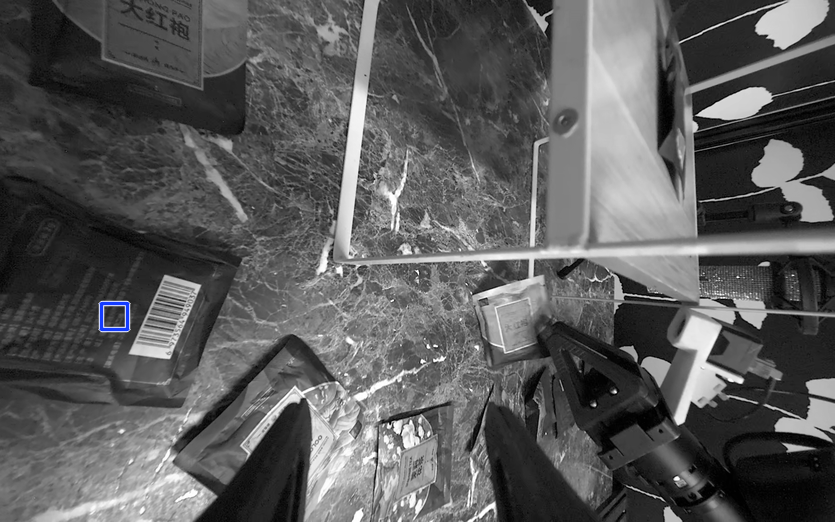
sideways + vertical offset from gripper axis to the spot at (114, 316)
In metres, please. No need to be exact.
0.13 to the left and 0.01 up
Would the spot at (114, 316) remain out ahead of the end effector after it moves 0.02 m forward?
yes
